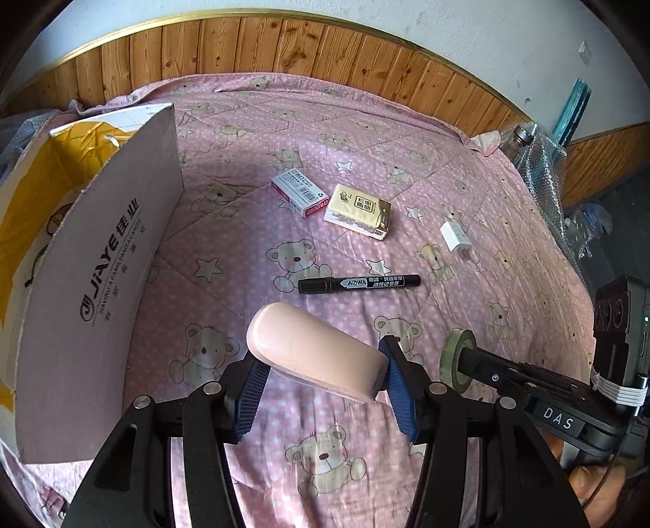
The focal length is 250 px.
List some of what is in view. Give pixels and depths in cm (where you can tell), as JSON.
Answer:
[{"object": "white cardboard box", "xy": [106, 276]}, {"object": "pink bear-print quilt", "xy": [467, 171], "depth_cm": 50.2}, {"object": "black marker pen", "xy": [360, 283], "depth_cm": 24.2}]

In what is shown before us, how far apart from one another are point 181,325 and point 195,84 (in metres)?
0.552

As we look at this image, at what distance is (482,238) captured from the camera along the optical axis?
14.24 inches

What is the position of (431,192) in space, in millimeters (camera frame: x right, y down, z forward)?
(185, -142, 387)

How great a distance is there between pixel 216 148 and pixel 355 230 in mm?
249

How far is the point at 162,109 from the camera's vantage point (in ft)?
0.514

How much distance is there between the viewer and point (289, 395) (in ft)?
0.598

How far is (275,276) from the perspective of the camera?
0.236 m

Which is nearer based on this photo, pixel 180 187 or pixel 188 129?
pixel 180 187

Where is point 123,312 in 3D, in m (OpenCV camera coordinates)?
(-0.165, 0.031, 0.155)

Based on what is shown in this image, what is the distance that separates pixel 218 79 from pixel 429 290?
0.603 m

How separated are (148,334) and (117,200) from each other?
0.117m

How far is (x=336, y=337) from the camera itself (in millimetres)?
94

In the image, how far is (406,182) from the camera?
0.379 meters

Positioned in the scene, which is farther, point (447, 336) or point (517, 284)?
point (517, 284)

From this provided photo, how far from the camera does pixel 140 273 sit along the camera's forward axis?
0.599 feet

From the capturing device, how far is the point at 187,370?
0.172 meters

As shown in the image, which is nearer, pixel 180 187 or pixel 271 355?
pixel 271 355
